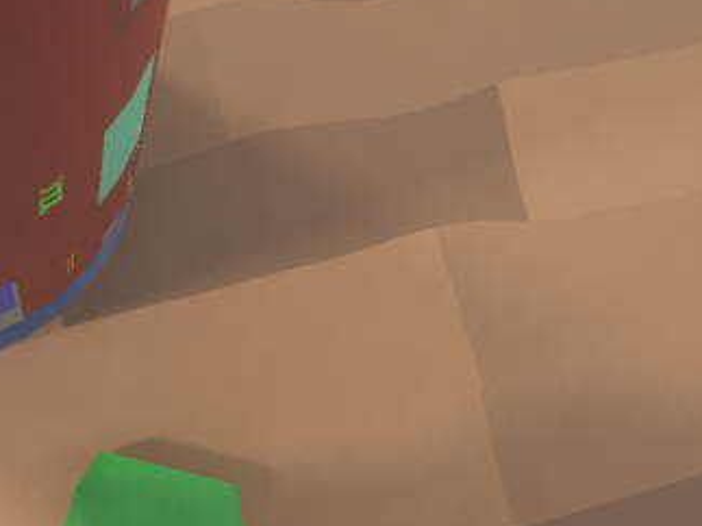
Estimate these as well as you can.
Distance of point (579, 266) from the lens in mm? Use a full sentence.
Point (579, 266) has a depth from the camera of 183 millimetres.
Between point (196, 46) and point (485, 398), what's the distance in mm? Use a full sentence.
The 3D distance between point (196, 46) and point (485, 398) comes to 79 millimetres.
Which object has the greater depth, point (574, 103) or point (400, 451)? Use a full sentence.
Of point (574, 103) and point (400, 451), the one sitting further away is point (574, 103).
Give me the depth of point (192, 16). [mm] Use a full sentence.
From the lens, point (192, 16) is about 175 millimetres away.
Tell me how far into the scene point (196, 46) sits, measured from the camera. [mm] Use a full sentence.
Seen from the camera, point (196, 46) lies at a depth of 174 millimetres.
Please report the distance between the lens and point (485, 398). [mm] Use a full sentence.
Relative to the camera, point (485, 398) sits at a depth of 172 millimetres.
